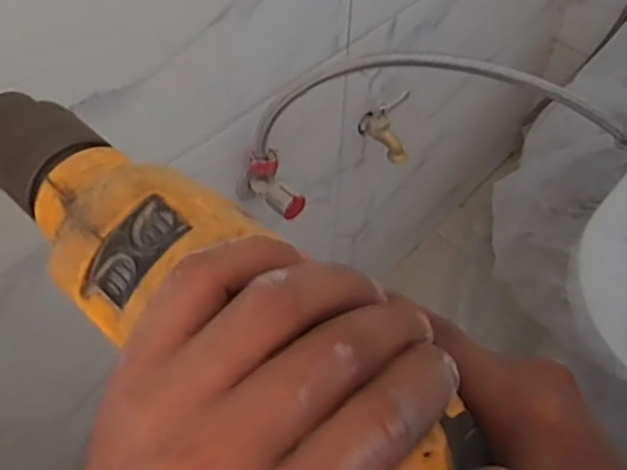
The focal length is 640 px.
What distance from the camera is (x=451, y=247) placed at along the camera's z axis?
4.081 ft

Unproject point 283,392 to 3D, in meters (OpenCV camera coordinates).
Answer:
(-0.007, 0.040, 0.164)

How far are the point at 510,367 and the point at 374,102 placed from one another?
563 mm

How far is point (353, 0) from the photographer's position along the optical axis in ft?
2.001

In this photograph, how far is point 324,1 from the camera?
0.581 metres

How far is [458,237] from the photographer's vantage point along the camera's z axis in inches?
49.15

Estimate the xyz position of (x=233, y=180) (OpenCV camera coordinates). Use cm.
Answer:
(-8.0, -5.5, 65.0)

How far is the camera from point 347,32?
2.058 feet

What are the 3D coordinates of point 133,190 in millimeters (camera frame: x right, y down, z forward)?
(-59, -15, 214)

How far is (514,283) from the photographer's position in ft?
2.377

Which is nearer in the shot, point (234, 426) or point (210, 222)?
point (234, 426)

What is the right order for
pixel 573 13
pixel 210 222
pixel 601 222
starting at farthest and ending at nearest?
pixel 573 13
pixel 601 222
pixel 210 222

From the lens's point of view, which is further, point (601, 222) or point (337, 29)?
point (601, 222)

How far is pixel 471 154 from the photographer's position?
1273 mm

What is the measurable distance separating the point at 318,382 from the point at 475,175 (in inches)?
46.13

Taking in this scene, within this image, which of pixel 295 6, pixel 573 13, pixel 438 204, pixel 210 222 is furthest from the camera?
pixel 438 204

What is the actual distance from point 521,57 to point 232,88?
2.892 feet

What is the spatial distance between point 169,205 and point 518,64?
3.851ft

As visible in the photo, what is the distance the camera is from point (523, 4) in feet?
3.788

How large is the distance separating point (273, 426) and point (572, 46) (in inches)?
45.65

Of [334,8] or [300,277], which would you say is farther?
[334,8]

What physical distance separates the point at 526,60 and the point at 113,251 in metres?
1.185

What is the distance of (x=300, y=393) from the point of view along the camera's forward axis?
0.535 ft
